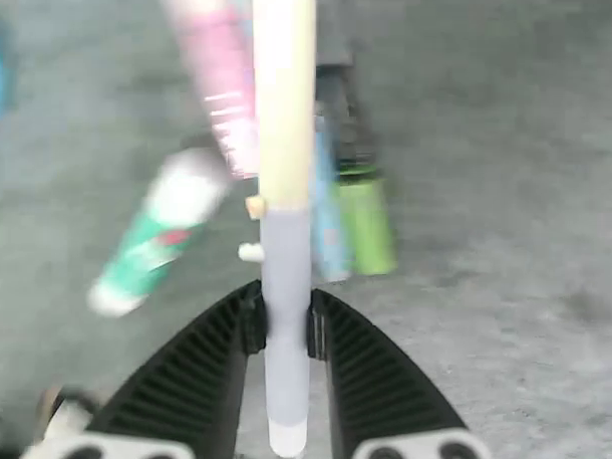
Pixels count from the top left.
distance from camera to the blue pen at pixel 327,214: 17 cm
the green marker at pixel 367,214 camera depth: 17 cm
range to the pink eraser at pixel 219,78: 14 cm
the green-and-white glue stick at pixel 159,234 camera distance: 17 cm
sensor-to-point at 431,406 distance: 9 cm
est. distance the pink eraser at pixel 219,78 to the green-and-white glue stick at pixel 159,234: 6 cm
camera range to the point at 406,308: 20 cm
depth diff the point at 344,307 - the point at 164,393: 3 cm
